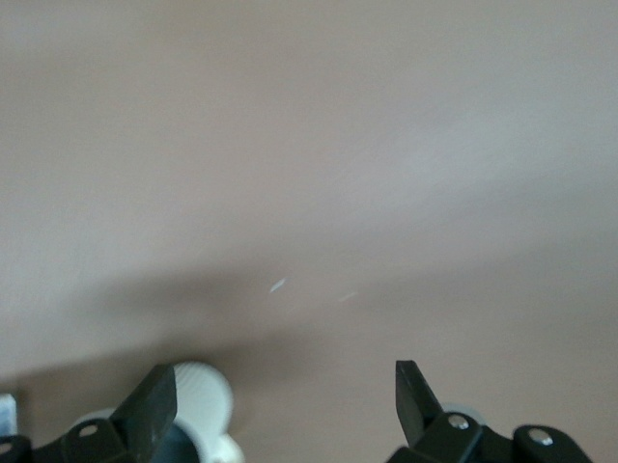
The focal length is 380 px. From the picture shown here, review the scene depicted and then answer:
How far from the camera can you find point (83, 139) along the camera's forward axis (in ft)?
1.10

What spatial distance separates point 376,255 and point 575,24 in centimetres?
28.1

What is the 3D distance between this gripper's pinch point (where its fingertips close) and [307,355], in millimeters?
188

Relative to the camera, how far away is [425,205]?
343mm

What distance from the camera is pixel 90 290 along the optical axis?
338 mm

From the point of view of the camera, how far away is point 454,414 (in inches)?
4.21

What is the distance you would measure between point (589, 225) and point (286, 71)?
1.035 feet

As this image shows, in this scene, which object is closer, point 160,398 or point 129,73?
point 160,398

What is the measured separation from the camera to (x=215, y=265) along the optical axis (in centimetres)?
34.0

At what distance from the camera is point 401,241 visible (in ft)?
1.12

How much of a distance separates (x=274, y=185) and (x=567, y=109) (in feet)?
0.92

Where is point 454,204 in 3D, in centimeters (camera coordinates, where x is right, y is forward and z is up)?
(13.1, 34.3, 2.6)

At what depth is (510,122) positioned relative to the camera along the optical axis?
0.34 metres

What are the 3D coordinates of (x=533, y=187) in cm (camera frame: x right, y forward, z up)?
(20.6, 34.4, 4.2)

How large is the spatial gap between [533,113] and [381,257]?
7.63 inches

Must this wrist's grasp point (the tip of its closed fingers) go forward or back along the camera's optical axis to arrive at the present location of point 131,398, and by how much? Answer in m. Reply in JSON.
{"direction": "back", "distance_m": 0.043}

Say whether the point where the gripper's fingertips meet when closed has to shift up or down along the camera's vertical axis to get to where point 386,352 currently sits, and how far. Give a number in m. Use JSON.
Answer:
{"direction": "down", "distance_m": 0.051}

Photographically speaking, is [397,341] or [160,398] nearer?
[160,398]

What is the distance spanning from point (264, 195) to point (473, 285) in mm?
210

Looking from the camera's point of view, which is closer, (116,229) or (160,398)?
(160,398)

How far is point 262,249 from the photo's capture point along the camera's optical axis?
13.40 inches

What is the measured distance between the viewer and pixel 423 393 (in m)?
0.12

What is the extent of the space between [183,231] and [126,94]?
0.14m

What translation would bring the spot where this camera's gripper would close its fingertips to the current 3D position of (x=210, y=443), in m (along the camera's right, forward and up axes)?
(-0.066, 0.119, -0.101)

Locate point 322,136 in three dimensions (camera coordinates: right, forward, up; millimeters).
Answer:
(10, 339, 88)
